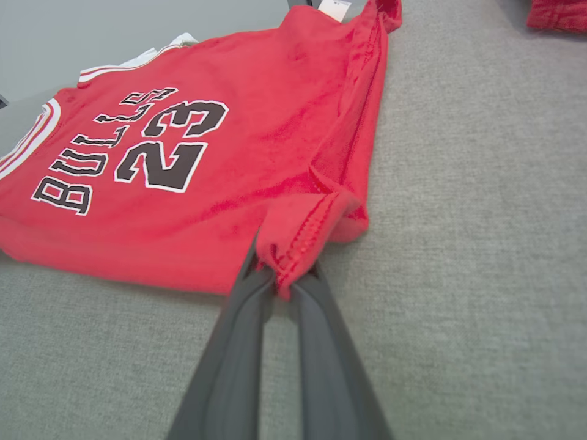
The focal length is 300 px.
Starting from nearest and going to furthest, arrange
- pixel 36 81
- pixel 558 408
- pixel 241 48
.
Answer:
pixel 558 408, pixel 241 48, pixel 36 81

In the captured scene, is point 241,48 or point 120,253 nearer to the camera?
point 120,253

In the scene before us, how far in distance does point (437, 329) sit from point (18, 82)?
1259 millimetres

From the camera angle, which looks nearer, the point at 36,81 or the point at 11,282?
the point at 11,282

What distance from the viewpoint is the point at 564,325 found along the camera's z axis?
111mm

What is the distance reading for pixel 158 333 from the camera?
0.498ft

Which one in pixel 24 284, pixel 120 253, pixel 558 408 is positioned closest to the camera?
pixel 558 408

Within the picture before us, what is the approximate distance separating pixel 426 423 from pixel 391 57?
23.2 centimetres

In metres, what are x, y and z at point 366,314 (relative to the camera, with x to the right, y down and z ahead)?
(0.031, 0.041, 0.130)

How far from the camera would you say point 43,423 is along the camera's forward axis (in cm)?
14.3

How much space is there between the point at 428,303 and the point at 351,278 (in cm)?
3.3

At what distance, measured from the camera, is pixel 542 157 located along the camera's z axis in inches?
5.87

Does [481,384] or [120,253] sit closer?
[481,384]

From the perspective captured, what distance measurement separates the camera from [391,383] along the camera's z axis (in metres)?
0.116

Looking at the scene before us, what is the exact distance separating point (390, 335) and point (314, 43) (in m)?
0.224

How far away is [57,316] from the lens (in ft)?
0.573

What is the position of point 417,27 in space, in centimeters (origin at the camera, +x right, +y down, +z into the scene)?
(10.5, -16.4, 25.0)

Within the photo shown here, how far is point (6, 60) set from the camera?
0.792 metres

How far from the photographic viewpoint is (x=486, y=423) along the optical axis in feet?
0.337

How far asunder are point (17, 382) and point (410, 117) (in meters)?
0.281

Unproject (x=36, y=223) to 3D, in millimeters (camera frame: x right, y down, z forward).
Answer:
(-197, 2, 217)

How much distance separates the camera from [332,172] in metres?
0.164

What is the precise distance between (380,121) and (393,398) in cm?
15.0
